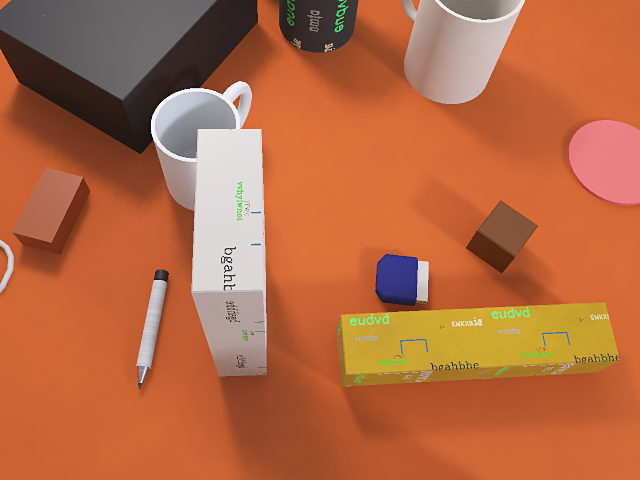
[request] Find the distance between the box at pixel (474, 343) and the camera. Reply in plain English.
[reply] In camera coordinates, the box at pixel (474, 343) has a depth of 0.484 m.
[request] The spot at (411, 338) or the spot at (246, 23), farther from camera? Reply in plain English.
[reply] Of the spot at (411, 338) and the spot at (246, 23), the more distant from the viewpoint is the spot at (246, 23).
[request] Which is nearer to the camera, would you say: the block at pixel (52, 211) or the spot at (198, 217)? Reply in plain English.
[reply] Of the block at pixel (52, 211) and the spot at (198, 217), the camera is closer to the spot at (198, 217).
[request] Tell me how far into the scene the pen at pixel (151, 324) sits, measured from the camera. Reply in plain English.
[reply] The z-distance from the camera to the pen at pixel (151, 324) is 0.503 m.
